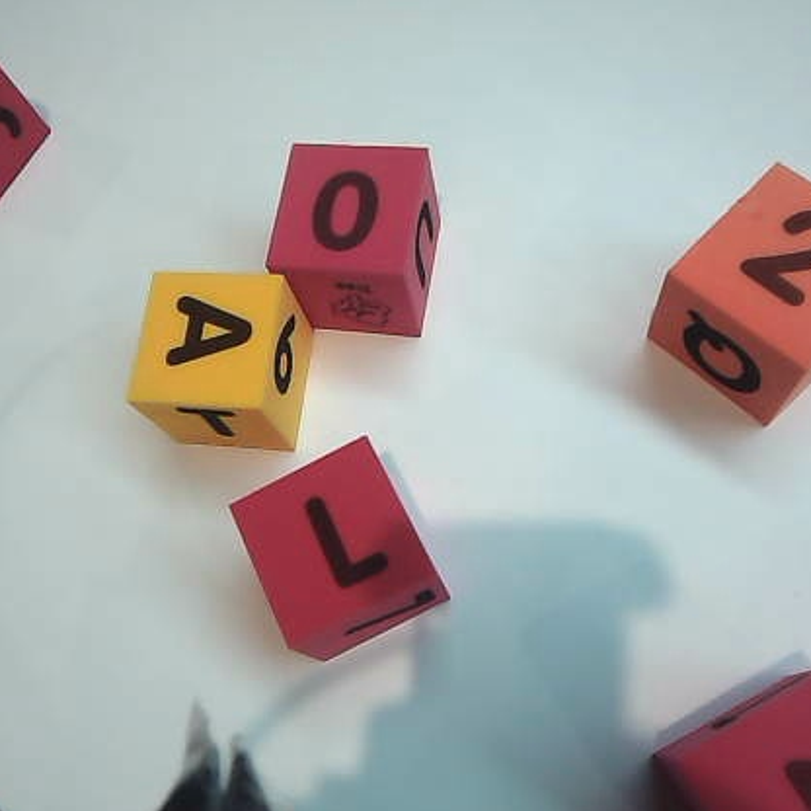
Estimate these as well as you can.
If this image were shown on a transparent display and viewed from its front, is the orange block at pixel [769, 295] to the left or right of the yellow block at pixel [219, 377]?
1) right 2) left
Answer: 1
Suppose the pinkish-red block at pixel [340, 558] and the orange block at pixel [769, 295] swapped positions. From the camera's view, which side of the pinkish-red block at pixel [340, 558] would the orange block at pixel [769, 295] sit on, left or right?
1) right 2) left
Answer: 2
